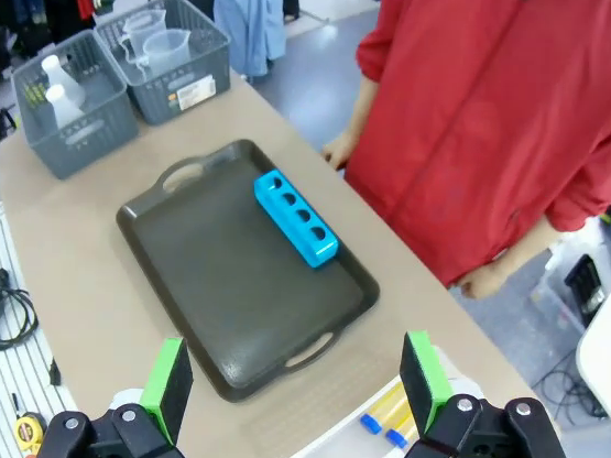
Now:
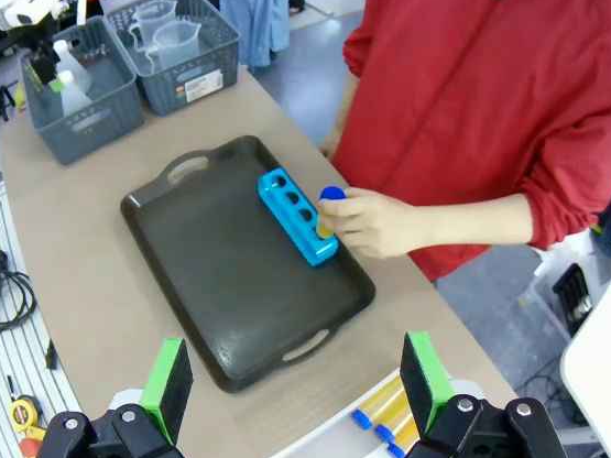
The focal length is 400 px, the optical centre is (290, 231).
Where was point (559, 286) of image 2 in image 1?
[571, 279]
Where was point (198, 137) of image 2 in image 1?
[193, 144]
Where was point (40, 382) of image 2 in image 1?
[44, 399]
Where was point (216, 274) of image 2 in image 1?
[215, 281]
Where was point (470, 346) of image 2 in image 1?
[481, 342]
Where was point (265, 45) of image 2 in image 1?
[262, 54]
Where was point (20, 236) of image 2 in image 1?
[19, 251]
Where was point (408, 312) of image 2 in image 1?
[415, 310]
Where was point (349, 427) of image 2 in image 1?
[358, 433]
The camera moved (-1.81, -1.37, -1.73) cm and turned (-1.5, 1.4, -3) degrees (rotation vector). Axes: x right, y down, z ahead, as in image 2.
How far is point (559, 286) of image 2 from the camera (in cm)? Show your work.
Match in image 1: (571, 279)
Lens distortion: too large to triangulate
Estimated depth ≈ 133.6 cm
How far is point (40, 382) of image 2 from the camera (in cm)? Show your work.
Match in image 1: (44, 399)
Lens distortion: too large to triangulate
Estimated depth ≈ 65.7 cm
